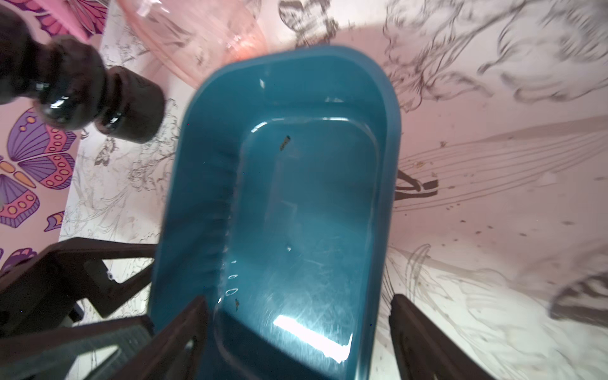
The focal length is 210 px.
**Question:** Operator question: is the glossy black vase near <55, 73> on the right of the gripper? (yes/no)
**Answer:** No

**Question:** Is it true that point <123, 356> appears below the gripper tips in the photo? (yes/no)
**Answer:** Yes

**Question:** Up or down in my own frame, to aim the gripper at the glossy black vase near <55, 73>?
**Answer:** Up

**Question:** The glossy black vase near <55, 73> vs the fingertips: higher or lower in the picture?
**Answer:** Higher

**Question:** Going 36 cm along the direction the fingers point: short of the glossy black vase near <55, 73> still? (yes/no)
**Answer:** No

